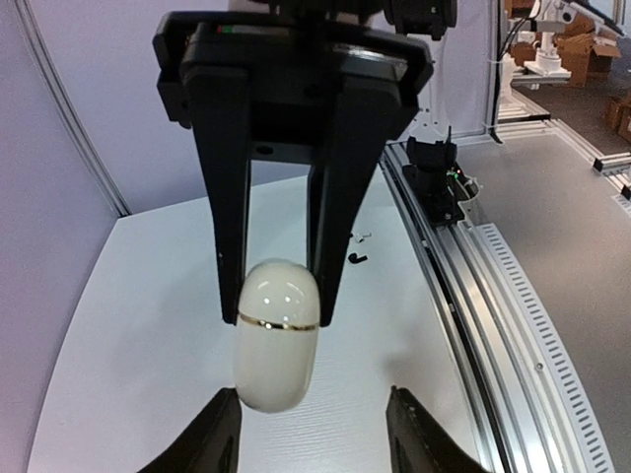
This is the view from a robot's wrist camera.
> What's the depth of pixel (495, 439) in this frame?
30.7 cm.
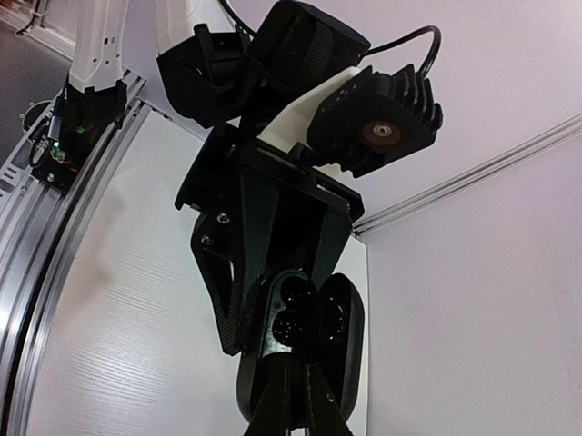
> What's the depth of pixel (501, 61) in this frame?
46.1 cm.
